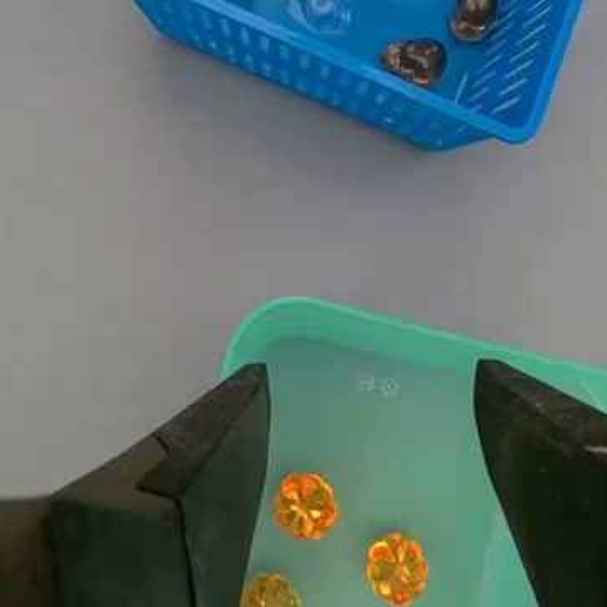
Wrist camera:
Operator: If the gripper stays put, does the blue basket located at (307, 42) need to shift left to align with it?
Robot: No.
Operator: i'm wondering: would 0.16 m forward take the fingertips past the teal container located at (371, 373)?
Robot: Yes.
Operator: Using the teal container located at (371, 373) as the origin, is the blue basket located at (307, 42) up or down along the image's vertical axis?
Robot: Up.
